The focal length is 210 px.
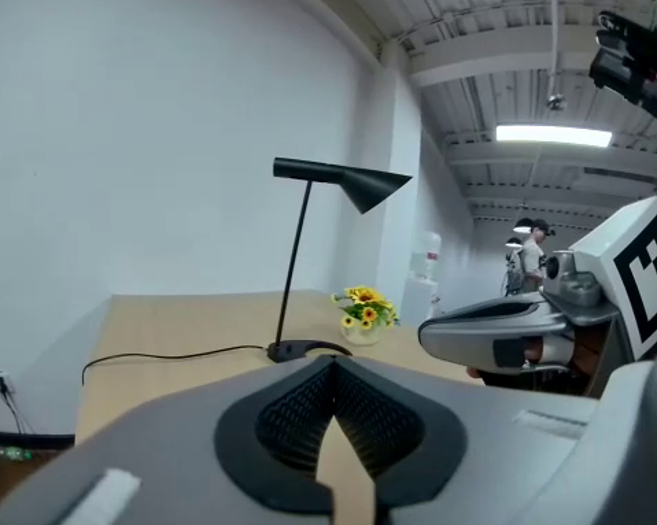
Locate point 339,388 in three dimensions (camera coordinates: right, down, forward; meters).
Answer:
(0.005, 0.062, 0.093)

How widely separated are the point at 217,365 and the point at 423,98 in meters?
2.936

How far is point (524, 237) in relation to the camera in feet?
12.366

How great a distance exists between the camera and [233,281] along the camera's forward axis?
88.4 centimetres

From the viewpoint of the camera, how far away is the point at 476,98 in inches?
64.46

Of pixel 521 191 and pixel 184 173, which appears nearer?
pixel 184 173

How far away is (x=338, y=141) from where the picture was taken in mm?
1195

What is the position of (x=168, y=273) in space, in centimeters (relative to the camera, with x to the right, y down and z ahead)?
(-61.0, 4.7, 67.7)

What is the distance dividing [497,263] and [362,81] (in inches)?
182.35

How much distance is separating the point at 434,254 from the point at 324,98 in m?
1.544

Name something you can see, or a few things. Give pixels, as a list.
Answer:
- lamp [294, 265]

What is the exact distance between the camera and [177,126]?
0.590m

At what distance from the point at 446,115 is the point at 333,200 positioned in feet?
7.565

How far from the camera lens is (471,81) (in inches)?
56.13

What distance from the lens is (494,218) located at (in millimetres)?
3922

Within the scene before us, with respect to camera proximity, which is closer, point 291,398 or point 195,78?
point 291,398

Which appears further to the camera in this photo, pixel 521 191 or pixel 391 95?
pixel 521 191

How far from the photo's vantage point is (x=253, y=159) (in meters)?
0.845
